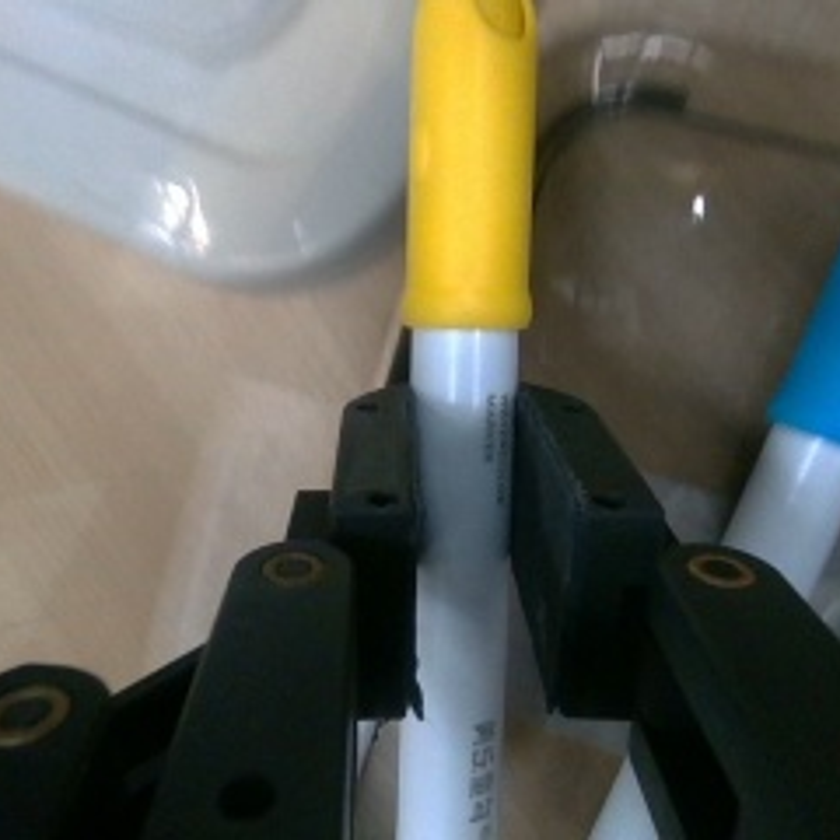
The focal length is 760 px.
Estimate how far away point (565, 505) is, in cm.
7.9
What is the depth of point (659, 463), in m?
0.135
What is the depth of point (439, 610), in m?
0.097
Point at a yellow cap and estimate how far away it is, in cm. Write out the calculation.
Pixel: (474, 113)
Edge pixels: (411, 162), (530, 166)
Apparent size = √((530 - 411)² + (166 - 162)²) = 119 px
Physical size ≈ 1.5 cm
Depth = focal length × physical size / apparent size = 760 × 1.5 / 119 = 9.6 cm
